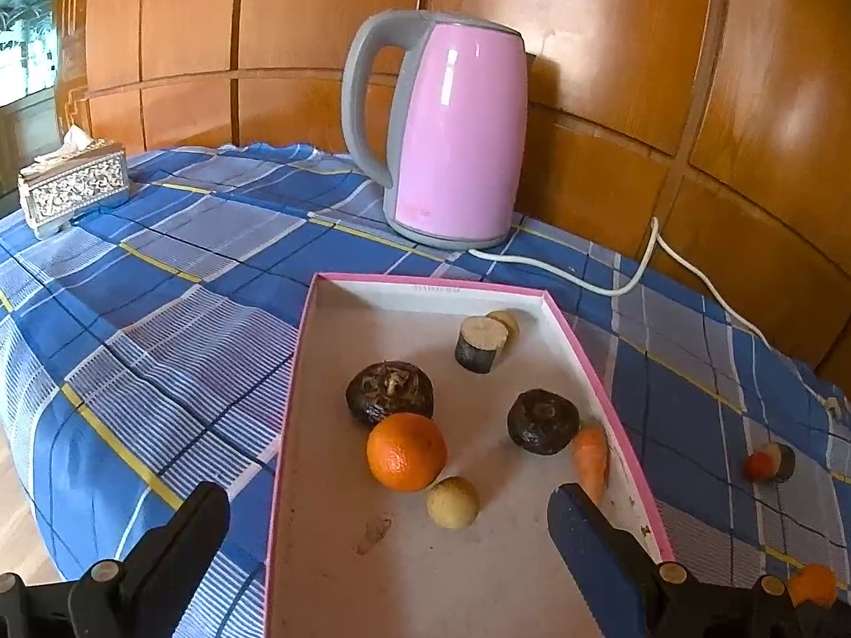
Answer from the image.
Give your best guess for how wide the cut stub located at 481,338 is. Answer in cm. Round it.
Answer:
Approx. 3 cm
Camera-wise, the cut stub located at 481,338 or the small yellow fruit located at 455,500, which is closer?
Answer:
The small yellow fruit
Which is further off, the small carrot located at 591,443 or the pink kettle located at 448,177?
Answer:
The pink kettle
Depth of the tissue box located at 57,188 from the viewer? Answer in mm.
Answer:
Approx. 374 mm
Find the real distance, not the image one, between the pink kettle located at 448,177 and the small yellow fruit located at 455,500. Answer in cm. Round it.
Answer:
Approx. 30 cm
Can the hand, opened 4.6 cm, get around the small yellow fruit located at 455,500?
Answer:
Yes
